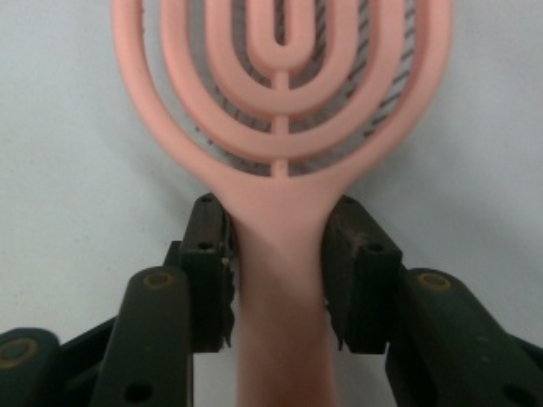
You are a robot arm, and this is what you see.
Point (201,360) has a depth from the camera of 10.5 cm.
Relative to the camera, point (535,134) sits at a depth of 11.6 cm.
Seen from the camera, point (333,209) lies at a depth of 8.4 cm.
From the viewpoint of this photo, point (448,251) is 11.3 cm away.
